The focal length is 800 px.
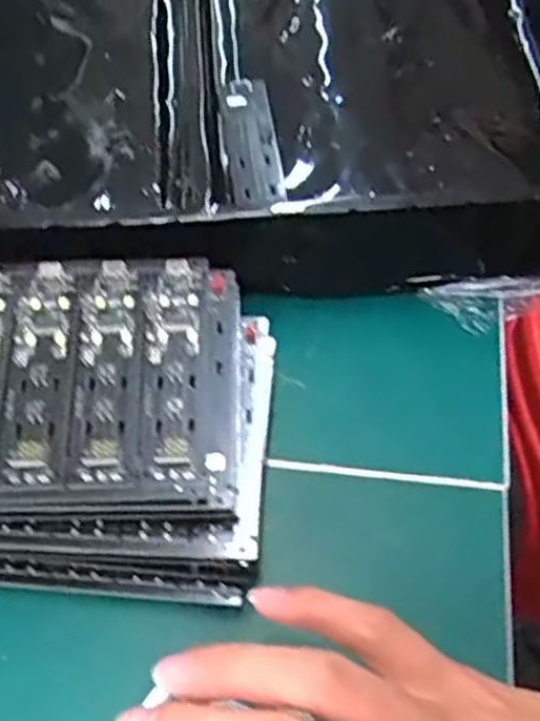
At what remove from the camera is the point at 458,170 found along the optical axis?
1.243 ft

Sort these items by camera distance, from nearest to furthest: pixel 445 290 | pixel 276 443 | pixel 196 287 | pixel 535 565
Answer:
1. pixel 196 287
2. pixel 276 443
3. pixel 445 290
4. pixel 535 565

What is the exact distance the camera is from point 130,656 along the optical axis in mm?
306

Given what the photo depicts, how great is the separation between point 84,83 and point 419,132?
0.621ft

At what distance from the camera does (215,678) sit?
0.22 metres

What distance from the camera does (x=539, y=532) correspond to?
0.69 metres

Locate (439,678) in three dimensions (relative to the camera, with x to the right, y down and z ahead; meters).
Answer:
(0.050, 0.095, 0.234)

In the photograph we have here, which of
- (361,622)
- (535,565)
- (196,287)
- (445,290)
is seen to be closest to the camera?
(361,622)

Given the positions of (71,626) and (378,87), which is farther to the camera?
(378,87)

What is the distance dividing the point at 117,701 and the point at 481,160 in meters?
0.29

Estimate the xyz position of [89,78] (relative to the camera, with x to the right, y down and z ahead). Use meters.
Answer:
(-0.100, -0.156, 0.447)

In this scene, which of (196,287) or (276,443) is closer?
(196,287)

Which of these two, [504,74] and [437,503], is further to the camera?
[504,74]

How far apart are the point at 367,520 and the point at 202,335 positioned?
0.11 meters

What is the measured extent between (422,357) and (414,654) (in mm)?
167

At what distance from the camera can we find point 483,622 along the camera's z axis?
12.43 inches

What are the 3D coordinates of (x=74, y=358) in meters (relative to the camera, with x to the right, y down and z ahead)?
(-0.073, 0.000, 0.297)

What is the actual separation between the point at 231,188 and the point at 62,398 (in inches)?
5.45

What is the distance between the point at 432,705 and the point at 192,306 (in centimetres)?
16.5

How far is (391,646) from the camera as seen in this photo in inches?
9.39

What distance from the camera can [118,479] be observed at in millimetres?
272

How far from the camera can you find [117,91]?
43.8 centimetres

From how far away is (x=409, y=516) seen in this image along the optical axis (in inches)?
13.25
